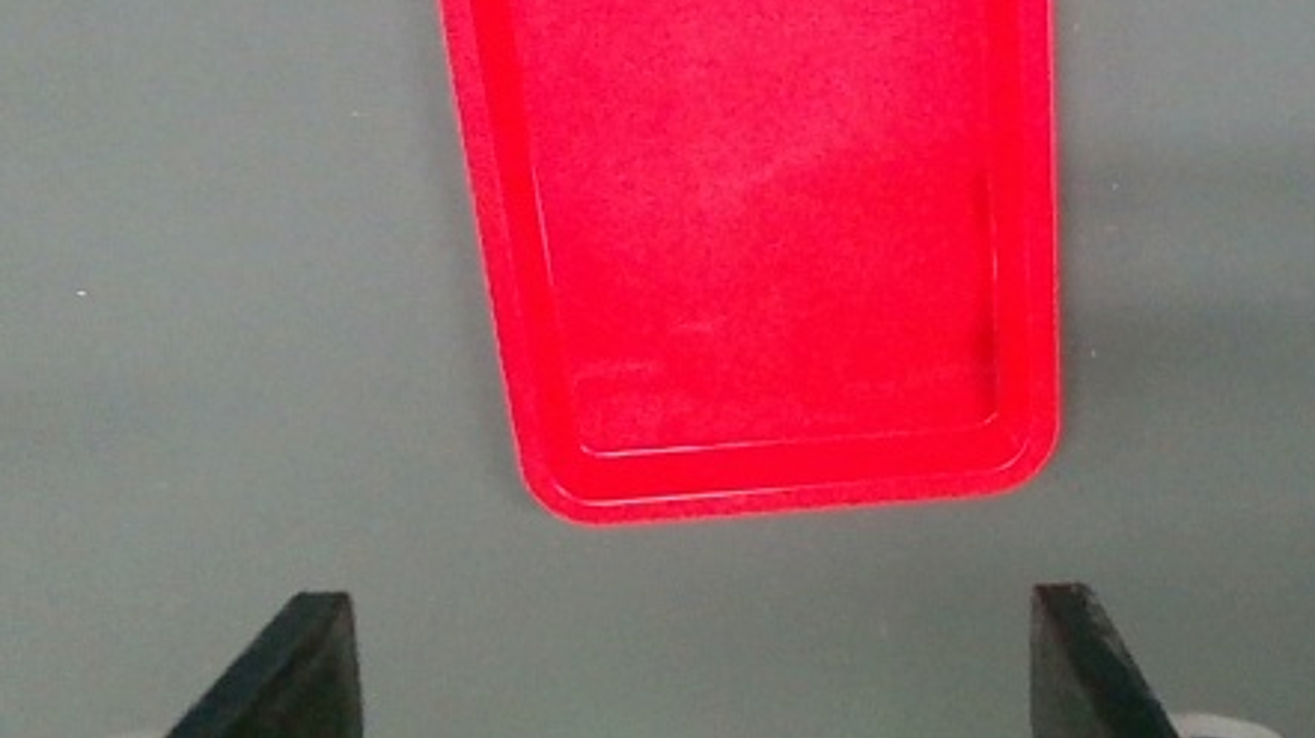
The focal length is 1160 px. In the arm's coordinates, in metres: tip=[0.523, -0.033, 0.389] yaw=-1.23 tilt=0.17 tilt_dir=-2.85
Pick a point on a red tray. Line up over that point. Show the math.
Red tray: pixel (748, 159)
Spot straight below the gripper: (755, 142)
Error right in the picture ≈ -0.004 m
Error up in the picture ≈ -0.007 m
Picture right, in the arm's axes = (cos(yaw), sin(yaw)) = (cos(-1.23), sin(-1.23)) = (0.334, -0.942)
Picture up, in the arm's axes = (-sin(yaw), cos(yaw)) = (0.942, 0.334)
Move = error right · picture right + error up · picture up = -0.004 · (0.334, -0.942) + (-0.007) · (0.942, 0.334) = (-0.008, 0.001) m
Target = tip + move = (0.523, -0.033) + (-0.008, 0.001) = (0.515, -0.032) m
Distance to move = √((-0.008)² + 0.001²) = 0.008 m
Lined up before moving (within 0.02 m)? 0.008 < 0.02, so yes
